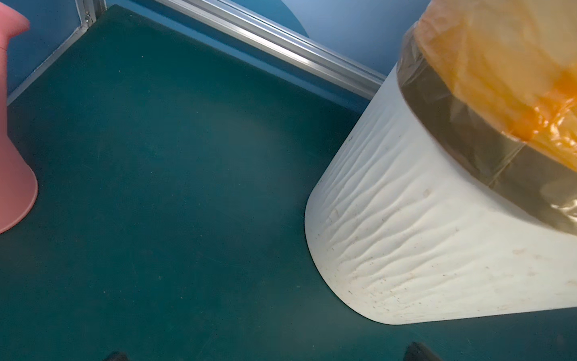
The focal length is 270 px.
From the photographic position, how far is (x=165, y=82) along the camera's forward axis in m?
0.397

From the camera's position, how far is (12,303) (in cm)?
20.4

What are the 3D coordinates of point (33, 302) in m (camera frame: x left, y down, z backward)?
(0.228, 0.101, -0.210)

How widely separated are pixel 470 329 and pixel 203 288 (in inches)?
14.71

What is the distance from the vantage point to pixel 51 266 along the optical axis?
22.9 cm

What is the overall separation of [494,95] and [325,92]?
386mm

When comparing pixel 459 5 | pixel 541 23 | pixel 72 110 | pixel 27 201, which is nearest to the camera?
pixel 541 23

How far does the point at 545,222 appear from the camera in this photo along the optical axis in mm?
146

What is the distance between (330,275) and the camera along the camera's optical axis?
1.053 feet

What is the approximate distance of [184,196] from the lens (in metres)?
0.318

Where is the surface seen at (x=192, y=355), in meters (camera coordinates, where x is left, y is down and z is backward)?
(0.093, 0.157, -0.240)

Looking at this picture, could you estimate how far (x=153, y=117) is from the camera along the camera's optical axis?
35.7 cm

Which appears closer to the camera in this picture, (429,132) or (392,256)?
(429,132)

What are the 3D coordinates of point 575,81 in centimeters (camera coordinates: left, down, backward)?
(-11.6, -3.7, -12.9)

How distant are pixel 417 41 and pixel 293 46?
9.41 inches

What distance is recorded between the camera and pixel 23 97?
0.301 meters

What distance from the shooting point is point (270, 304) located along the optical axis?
294 millimetres

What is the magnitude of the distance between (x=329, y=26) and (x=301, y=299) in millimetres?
368

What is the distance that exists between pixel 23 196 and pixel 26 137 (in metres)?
0.084

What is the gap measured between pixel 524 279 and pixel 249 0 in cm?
44.2

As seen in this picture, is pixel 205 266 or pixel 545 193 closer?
pixel 545 193

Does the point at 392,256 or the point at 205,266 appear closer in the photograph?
the point at 392,256

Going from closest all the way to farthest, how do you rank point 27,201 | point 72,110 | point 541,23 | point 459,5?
point 541,23, point 459,5, point 27,201, point 72,110
